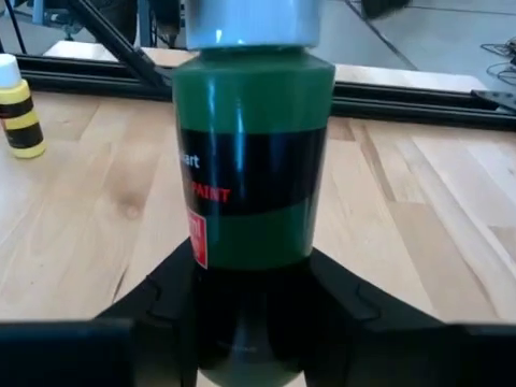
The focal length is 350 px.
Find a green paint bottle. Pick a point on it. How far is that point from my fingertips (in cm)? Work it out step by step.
Where the fingertips would meet: at (247, 250), depth: about 10.9 cm
Green paint bottle: at (254, 86), depth: about 5.9 cm
Forward = object depth - fingertip depth = 5.9 - 10.9 = -5.0 cm
Right of the fingertips: about -0.4 cm
Down from the fingertips: about -3.6 cm
Distance = sqrt(forward^2 + right^2 + down^2) = sqrt((-5.0)^2 + (-0.4)^2 + (-3.6)^2) = 6.2 cm
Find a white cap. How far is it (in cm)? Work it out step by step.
Pixel: (228, 23)
Edges: (186, 24), (319, 24)
Size in the image = 319 - 186 = 133 px
Physical size: about 2.5 cm
Distance from the camera = focal length * physical size / size in the image = 350 * 2.5 / 133 = 6.6 cm
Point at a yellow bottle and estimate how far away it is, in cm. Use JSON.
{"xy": [8, 87], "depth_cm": 31.7}
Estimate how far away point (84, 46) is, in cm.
60.7
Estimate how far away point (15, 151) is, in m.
0.358
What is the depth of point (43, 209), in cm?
31.4
